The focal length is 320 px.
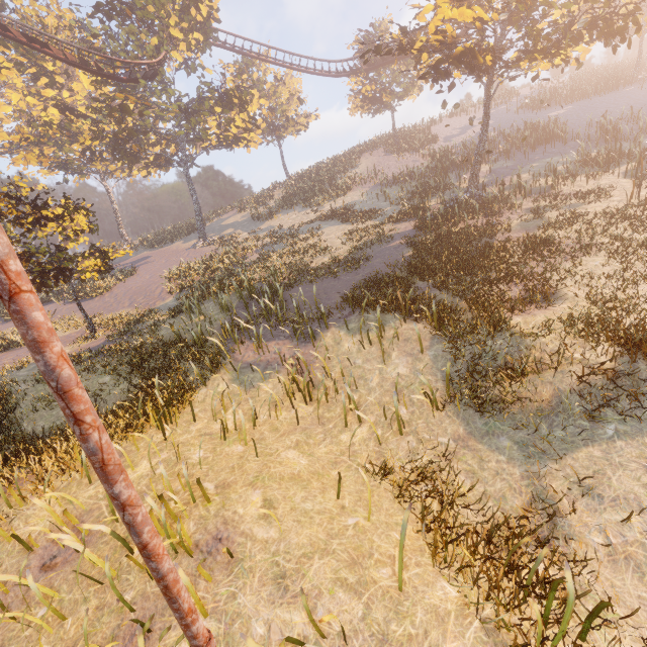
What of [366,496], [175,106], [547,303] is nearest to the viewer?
[366,496]

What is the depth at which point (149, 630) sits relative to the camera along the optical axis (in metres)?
4.27

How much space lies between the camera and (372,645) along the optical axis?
3.81 meters

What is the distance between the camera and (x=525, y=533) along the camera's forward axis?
528 cm

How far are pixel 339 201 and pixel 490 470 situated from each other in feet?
92.3

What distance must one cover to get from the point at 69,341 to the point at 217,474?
15.5 m

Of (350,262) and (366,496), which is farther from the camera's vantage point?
(350,262)

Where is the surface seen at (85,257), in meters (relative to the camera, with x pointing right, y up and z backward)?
(-10.90, 3.03, -14.80)

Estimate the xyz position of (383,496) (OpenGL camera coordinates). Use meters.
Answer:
(1.15, -3.33, -6.21)

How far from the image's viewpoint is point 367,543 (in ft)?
16.7

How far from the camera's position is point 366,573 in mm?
4609

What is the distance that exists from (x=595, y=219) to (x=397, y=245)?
26.9ft

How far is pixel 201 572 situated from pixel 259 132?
37.6 meters

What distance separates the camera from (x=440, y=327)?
9.74 meters

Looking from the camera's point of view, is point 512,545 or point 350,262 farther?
point 350,262

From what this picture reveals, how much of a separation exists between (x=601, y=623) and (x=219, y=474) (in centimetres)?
632

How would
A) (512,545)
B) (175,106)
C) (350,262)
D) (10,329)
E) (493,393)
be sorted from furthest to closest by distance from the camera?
1. (175,106)
2. (10,329)
3. (350,262)
4. (493,393)
5. (512,545)

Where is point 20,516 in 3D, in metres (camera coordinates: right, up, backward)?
(-6.03, -3.83, -6.44)

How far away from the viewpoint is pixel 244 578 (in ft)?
15.4

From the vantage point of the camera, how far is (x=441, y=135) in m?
38.5

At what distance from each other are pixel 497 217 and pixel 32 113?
42.3 meters

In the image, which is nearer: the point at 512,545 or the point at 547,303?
the point at 512,545

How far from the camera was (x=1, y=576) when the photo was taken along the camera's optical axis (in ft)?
15.5
